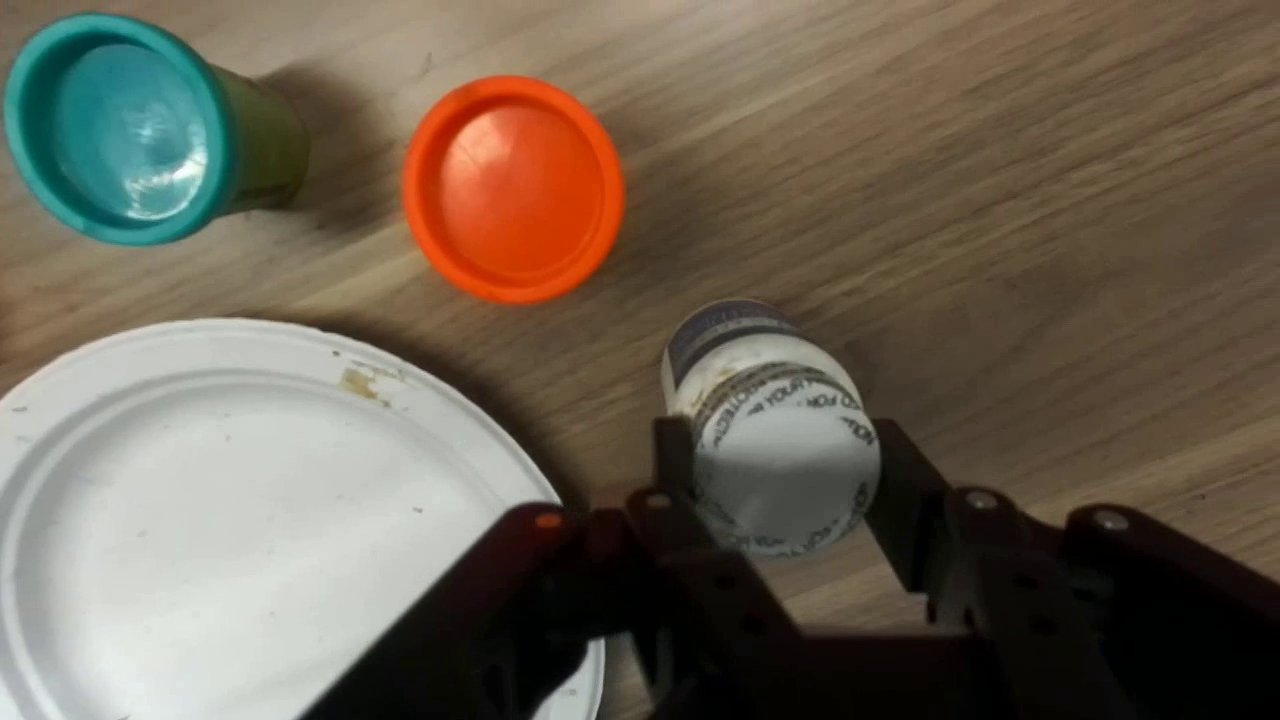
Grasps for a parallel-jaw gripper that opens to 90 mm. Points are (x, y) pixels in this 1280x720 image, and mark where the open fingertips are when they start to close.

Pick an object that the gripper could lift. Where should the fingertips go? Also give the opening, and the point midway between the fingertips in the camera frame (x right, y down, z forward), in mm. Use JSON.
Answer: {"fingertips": [[514, 42], [550, 326]], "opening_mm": 73, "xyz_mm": [-29, -46, 194]}

